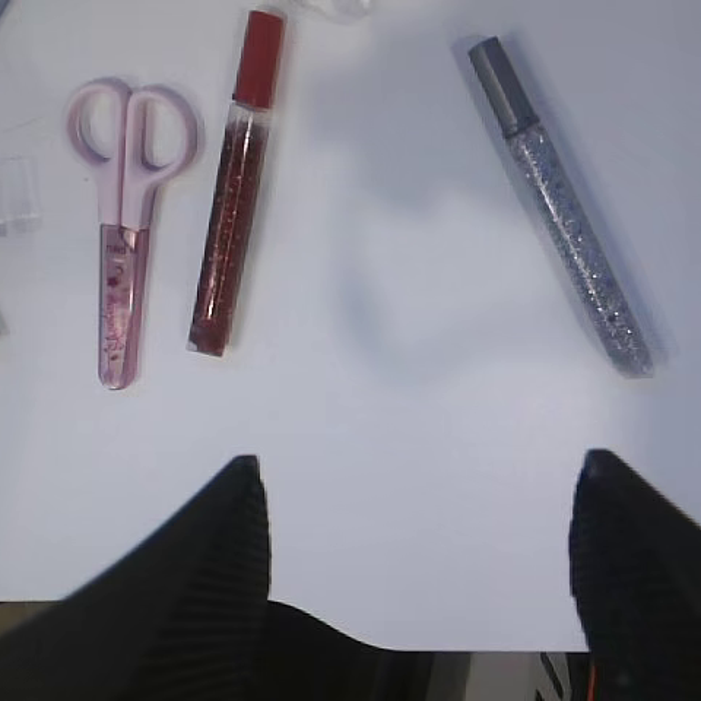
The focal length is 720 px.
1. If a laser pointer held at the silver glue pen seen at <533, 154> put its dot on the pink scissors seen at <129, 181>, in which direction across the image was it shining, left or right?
left
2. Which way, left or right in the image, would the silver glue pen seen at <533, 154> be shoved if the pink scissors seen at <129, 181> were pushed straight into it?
right
